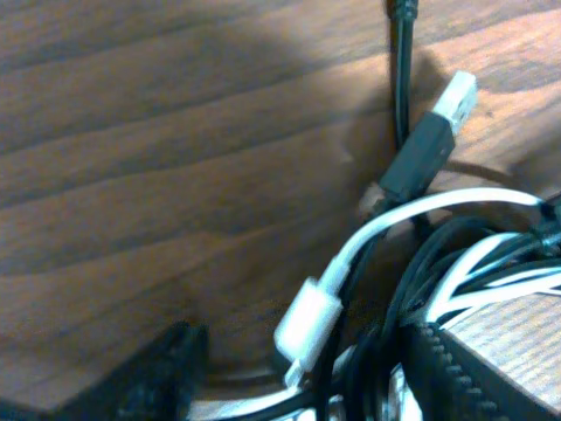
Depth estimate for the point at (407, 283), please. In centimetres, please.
9.2

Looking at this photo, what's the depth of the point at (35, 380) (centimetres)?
9.5

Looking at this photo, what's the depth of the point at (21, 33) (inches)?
3.6

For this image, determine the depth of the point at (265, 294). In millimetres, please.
100

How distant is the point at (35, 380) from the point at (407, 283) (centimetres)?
9.3

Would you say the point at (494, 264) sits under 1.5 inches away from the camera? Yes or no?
no

